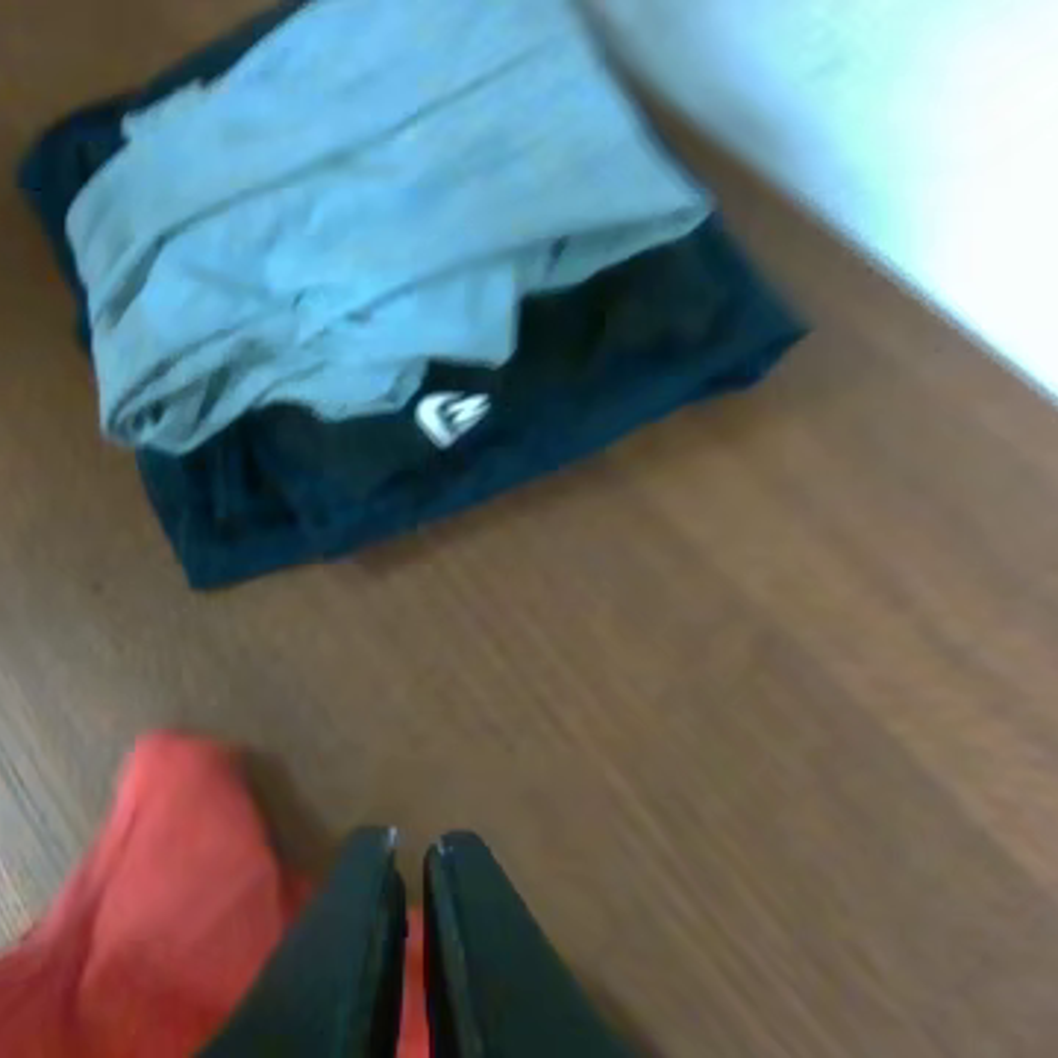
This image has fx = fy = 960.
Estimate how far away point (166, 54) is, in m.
0.518
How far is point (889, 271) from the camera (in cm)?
40.6
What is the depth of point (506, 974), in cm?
6.3
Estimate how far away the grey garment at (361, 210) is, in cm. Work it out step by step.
Physical size ~ 22.4 cm
Endpoints: (100, 376), (602, 58)
Size in pixels = sqrt((602 - 100)**2 + (376 - 58)**2) = 594 px
Depth = focal length * physical size / size in pixels = 960 * 22.4 / 594 = 36.2 cm
